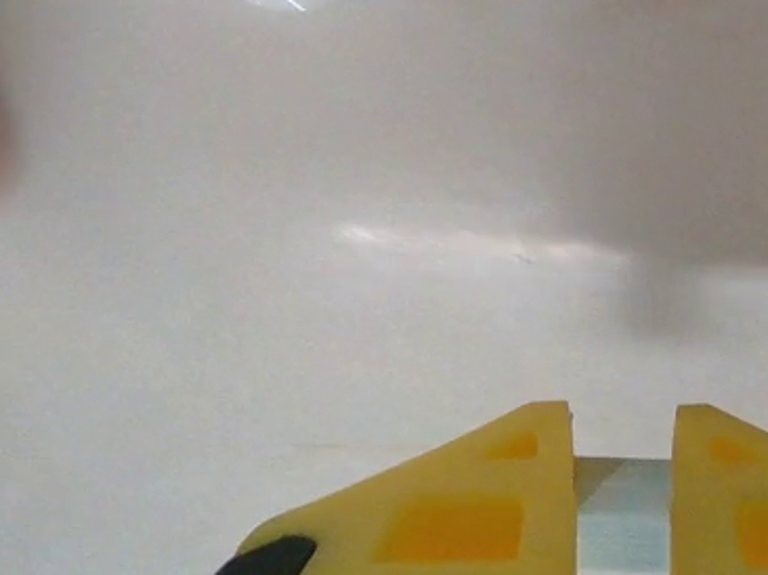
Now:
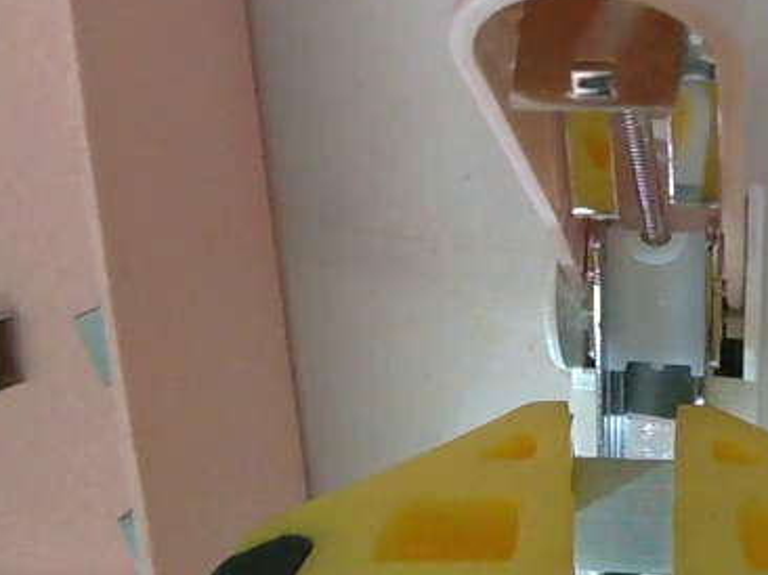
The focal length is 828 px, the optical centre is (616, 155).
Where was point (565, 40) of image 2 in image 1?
moved
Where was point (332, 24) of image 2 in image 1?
out of view
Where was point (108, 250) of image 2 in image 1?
out of view
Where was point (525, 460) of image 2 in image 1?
on the gripper
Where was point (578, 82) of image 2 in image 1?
moved
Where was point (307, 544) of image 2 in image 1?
on the gripper
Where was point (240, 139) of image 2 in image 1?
out of view
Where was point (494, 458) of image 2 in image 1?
on the gripper
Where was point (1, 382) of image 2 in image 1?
out of view
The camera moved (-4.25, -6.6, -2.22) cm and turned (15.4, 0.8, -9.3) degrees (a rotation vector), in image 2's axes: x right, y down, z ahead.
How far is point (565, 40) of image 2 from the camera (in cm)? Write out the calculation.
In image 1: it moved, so can't triangulate
Estimated depth ~ 6.2 cm
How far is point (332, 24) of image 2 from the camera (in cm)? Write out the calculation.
In image 1: out of view, so can't triangulate
Estimated depth ~ 13.0 cm
